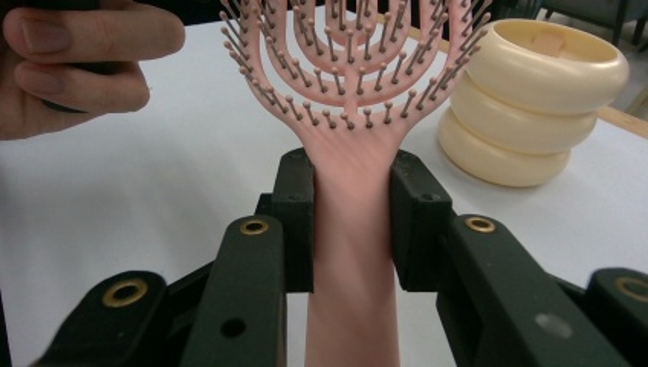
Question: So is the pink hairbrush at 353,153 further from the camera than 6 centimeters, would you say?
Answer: yes

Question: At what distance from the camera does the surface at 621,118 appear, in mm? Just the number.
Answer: 401

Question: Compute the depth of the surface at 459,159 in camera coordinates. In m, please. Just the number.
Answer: 0.264

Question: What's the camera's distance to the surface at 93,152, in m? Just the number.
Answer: 0.255

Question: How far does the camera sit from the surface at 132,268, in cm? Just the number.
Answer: 18.5

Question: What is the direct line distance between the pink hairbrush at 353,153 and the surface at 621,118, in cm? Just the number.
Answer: 47.6

